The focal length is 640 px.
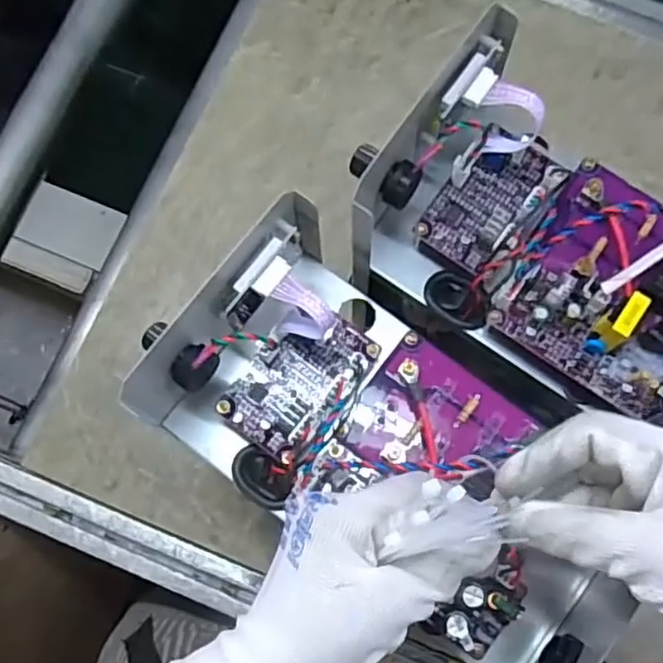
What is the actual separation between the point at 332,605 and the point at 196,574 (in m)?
0.32

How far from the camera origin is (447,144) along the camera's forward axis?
0.45 meters

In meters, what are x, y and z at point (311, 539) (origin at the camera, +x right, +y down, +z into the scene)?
(-0.008, 0.086, 0.257)

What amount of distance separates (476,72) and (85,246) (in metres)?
0.59

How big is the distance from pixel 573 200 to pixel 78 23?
528 millimetres

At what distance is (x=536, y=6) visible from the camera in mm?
683

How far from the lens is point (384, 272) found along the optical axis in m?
0.44

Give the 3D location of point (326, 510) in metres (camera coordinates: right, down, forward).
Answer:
(-0.002, 0.075, 0.260)

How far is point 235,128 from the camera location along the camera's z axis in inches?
25.70

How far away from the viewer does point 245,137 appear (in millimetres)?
648

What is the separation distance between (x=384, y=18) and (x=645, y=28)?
0.25 m

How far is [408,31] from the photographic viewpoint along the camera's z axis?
0.67 meters

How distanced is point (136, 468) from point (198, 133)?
0.32 metres

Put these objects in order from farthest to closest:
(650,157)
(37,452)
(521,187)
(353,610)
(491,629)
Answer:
(650,157), (37,452), (521,187), (491,629), (353,610)

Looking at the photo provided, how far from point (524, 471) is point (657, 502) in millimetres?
54

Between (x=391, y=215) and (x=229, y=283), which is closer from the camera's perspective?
(x=229, y=283)

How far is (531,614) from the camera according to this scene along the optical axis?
1.238ft

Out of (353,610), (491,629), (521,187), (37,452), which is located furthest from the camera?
(37,452)

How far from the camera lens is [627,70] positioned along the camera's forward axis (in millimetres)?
651

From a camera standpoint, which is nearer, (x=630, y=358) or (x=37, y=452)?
(x=630, y=358)

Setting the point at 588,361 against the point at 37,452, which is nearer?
the point at 588,361

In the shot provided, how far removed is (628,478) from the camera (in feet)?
0.84

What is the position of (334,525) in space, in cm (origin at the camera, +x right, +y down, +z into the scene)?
(0.1, 8.1, 25.8)
